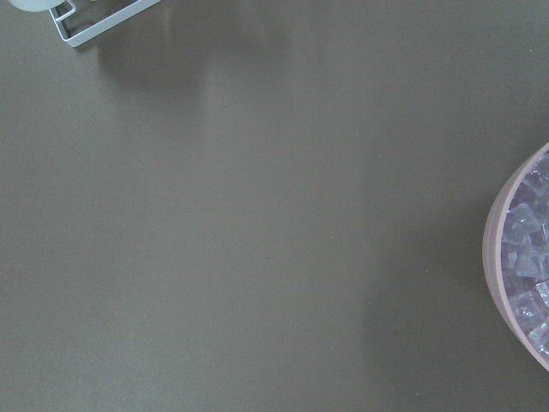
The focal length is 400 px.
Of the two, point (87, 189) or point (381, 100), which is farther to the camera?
point (87, 189)

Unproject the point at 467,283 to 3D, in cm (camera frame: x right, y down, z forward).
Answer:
(17.3, 6.8, 35.9)

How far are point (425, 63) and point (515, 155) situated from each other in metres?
0.117

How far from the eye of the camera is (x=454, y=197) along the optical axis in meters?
0.364

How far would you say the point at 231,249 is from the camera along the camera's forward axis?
38.2 cm

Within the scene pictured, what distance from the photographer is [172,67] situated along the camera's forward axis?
0.395m

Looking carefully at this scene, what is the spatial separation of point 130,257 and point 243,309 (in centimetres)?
12.1

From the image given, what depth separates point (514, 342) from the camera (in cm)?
35.3

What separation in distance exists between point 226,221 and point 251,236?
28 mm

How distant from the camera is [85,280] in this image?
39.4cm

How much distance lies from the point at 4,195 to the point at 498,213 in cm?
45.1

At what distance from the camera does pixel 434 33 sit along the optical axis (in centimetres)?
37.1

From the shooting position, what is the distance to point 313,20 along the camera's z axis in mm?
383

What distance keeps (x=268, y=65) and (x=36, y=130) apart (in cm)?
24.4

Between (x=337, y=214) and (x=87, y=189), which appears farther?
(x=87, y=189)

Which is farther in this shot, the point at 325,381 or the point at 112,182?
the point at 112,182

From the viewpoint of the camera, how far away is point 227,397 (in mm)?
376

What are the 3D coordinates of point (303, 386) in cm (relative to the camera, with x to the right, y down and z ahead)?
(2.6, 16.5, 37.0)

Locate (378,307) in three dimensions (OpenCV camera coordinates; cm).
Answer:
(9.5, 9.1, 36.6)

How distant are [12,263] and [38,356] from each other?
0.096 metres

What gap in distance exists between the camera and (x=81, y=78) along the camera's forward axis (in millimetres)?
403
